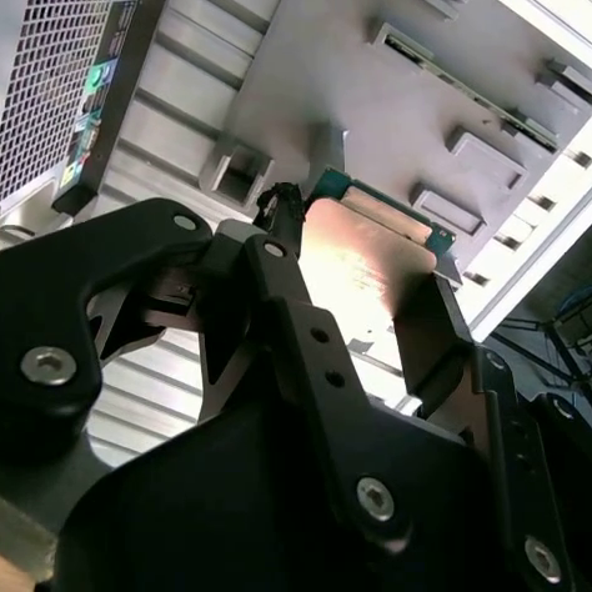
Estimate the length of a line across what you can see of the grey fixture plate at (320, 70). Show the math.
Real size ≈ 21.7 cm
Edge pixels: (262, 44), (552, 161)
Apparent size = √((552 − 262)² + (161 − 44)²) = 313 px
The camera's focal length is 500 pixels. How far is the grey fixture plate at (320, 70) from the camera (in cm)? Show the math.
Distance = focal length × real size ÷ apparent size = 500 × 21.7 ÷ 313 = 34.7 cm
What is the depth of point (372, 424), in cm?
7.7
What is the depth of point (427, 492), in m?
0.078
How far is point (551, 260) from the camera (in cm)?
40.4
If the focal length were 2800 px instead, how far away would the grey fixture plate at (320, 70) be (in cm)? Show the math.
Distance = focal length × real size ÷ apparent size = 2800 × 21.7 ÷ 313 = 194.1 cm
